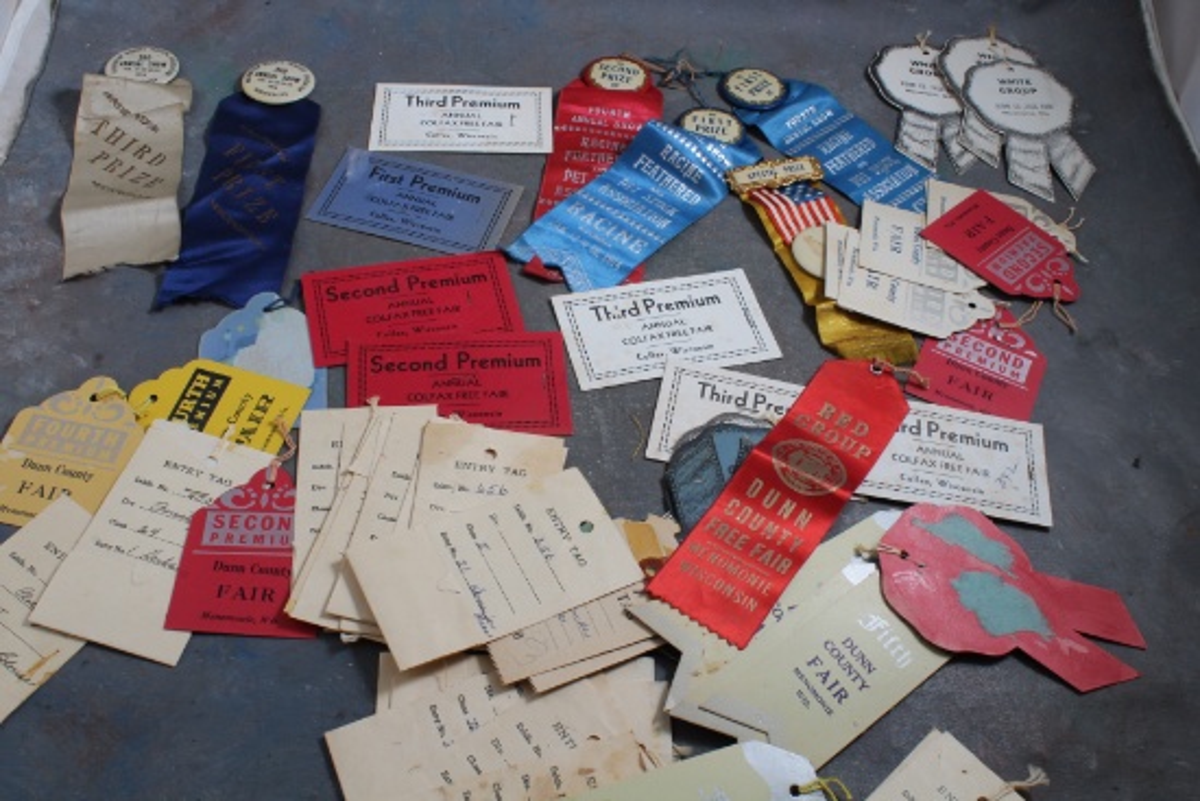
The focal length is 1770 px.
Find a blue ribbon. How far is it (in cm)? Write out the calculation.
Position in the image: (633, 206)
Endpoints: (518, 260), (749, 142)
Size in the image = sqrt((749 - 518)^2 + (260 - 142)^2) = 259 px
Real size ≈ 13.1 cm
Distance = focal length * real size / size in the image = 1770 * 13.1 / 259 = 89.5 cm
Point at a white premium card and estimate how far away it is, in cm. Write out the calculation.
Position in the image: (664, 328)
Endpoints: (566, 337), (764, 317)
Size in the image = sqrt((764 - 566)^2 + (337 - 317)^2) = 199 px
Real size ≈ 9.5 cm
Distance = focal length * real size / size in the image = 1770 * 9.5 / 199 = 84.5 cm
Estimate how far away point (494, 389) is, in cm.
80.7
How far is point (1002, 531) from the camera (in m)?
0.779
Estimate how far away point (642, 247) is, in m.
0.874
